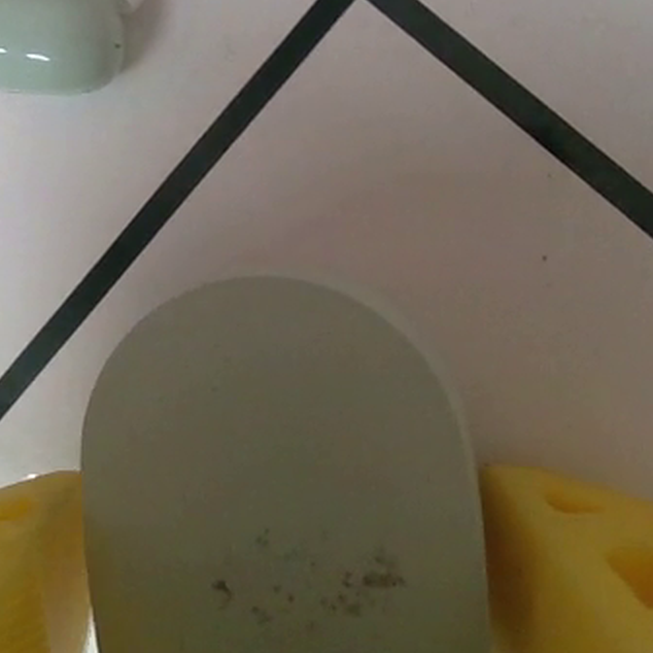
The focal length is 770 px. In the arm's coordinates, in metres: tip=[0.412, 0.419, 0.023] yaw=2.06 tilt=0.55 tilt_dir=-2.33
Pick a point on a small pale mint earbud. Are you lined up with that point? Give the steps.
Small pale mint earbud: pixel (45, 37)
Where the gripper would land: (284, 509)
Offset right in the picture: about -0.028 m
Offset up in the picture: about 0.059 m
Picture right, in the arm's axes = (cos(yaw), sin(yaw)) = (cos(2.06), sin(2.06)) = (-0.470, 0.883)
Picture up, in the arm's axes = (-sin(yaw), cos(yaw)) = (-0.883, -0.470)
Move = offset right * picture right + offset up * picture up = -0.028 * (-0.470, 0.883) + 0.059 * (-0.883, -0.470) = (-0.039, -0.052) m
Goal = tip + move = (0.412, 0.419) + (-0.039, -0.052) = (0.373, 0.367) m
Length of the move = sqrt((-0.039)^2 + (-0.052)^2) = 0.065 m
Lined up (within 0.02 m)? 0.065 >= 0.02, so no
